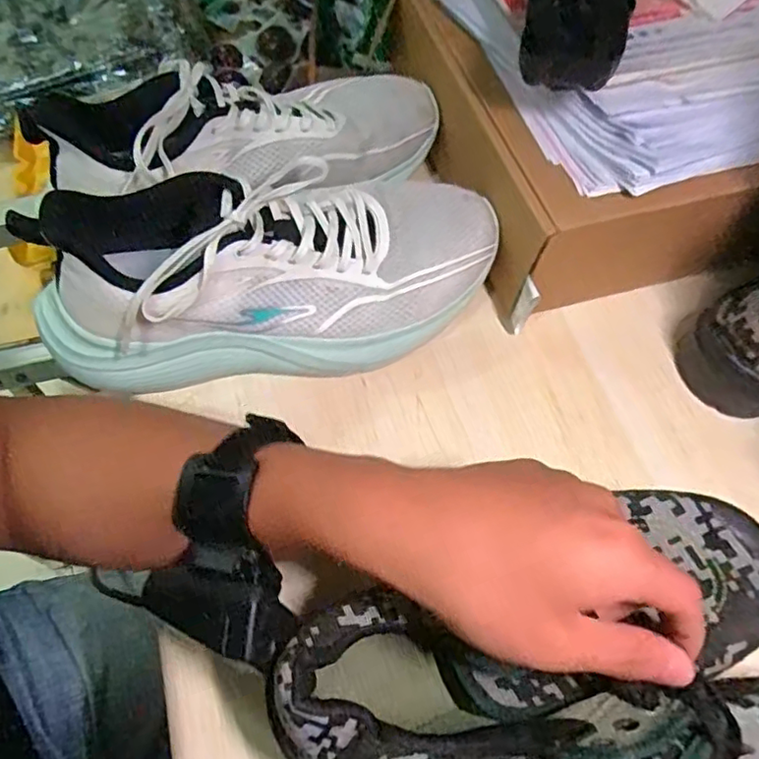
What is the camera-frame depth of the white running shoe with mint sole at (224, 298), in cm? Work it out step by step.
Edges: (34, 301), (496, 255)
Real span across the line of sight ≈ 27.7 cm
Span in pixels = √((496 - 34)² + (301 - 255)²) = 464 px
Focal length ≈ 600 px
Distance = focal length · real span / span in pixels = 600 · 27.7 / 464 = 35.8 cm
